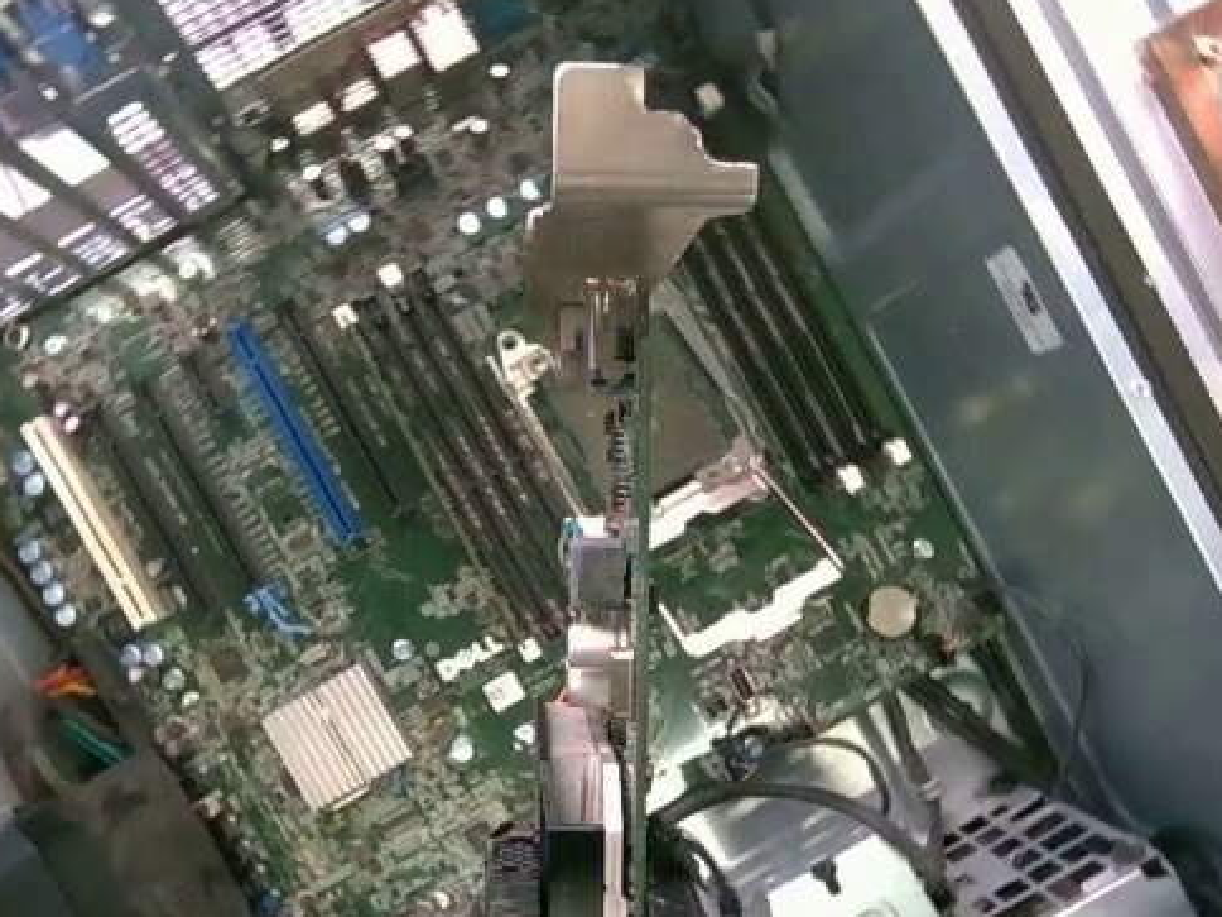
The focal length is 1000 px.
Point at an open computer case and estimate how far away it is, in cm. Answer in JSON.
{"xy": [1150, 534], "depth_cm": 25.8}
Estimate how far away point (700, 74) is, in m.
0.374
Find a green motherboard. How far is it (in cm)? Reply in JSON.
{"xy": [367, 582], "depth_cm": 38.0}
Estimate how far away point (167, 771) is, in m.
0.356
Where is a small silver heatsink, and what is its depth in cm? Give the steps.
Pixel: (334, 731)
Opposite edges: (286, 770), (388, 710)
Apparent span = sqrt((388 - 286)^2 + (770 - 710)^2) = 118 px
True span: about 4.5 cm
Distance from the camera = focal length * true span / apparent span = 1000 * 4.5 / 118 = 38.1 cm
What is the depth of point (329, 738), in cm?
37.5
